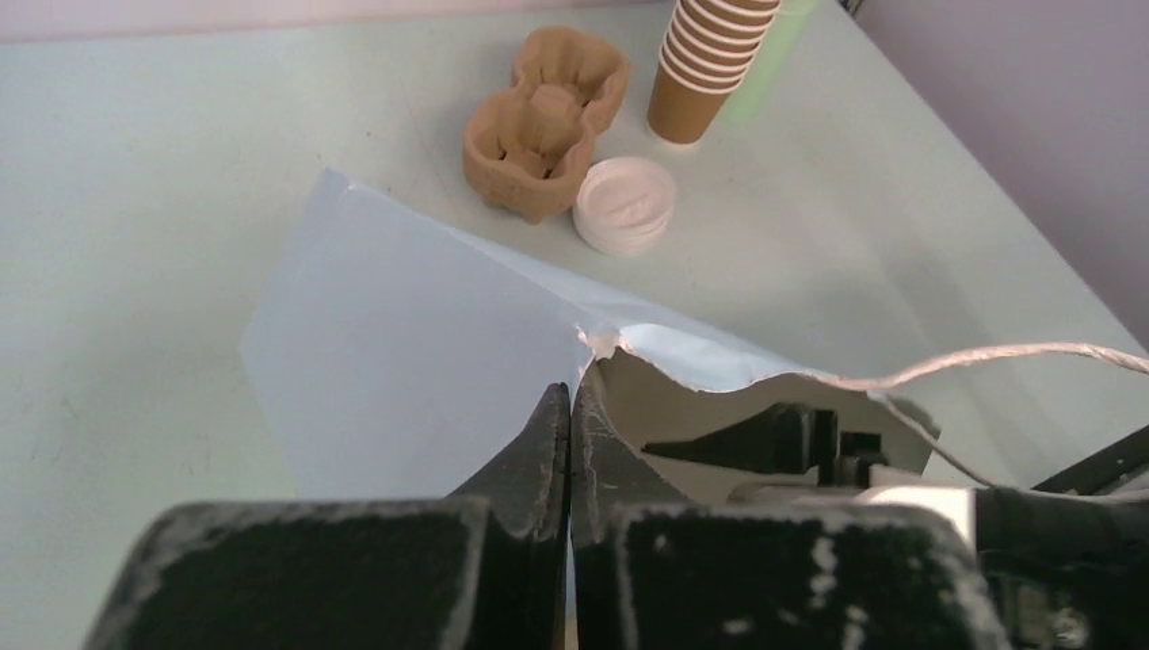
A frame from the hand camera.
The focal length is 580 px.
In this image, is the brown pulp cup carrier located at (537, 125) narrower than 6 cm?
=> No.
